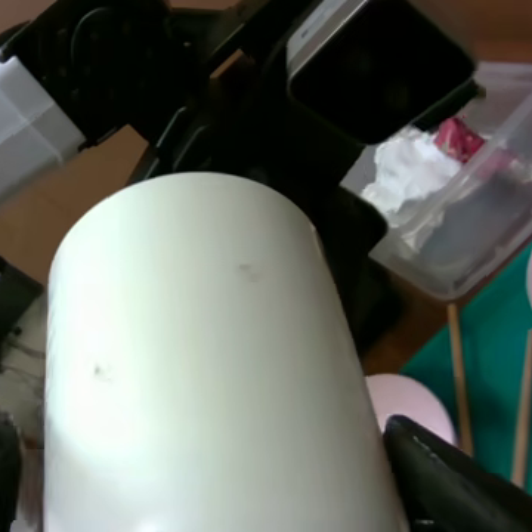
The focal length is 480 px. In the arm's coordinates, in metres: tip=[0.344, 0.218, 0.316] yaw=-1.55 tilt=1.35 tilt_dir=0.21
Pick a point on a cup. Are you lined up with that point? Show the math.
Cup: pixel (203, 368)
Going straight down, the gripper lands at: (197, 439)
Offset right in the picture ~ 0.016 m
Offset up in the picture ~ 0.000 m
Picture right, in the arm's axes = (cos(yaw), sin(yaw)) = (cos(-1.55), sin(-1.55)) = (0.021, -1.000)
Picture up, in the arm's axes = (-sin(yaw), cos(yaw)) = (1.000, 0.021)
Move = offset right * picture right + offset up * picture up = 0.016 * (0.021, -1.000) + 0.000 * (1.000, 0.021) = (0.000, -0.016) m
New position = tip + move = (0.344, 0.218) + (0.000, -0.016) = (0.344, 0.202) m
Distance to move = sqrt(0.000**2 + (-0.016)**2) = 0.016 m
Lined up (within 0.02 m)? 0.016 < 0.02, so yes
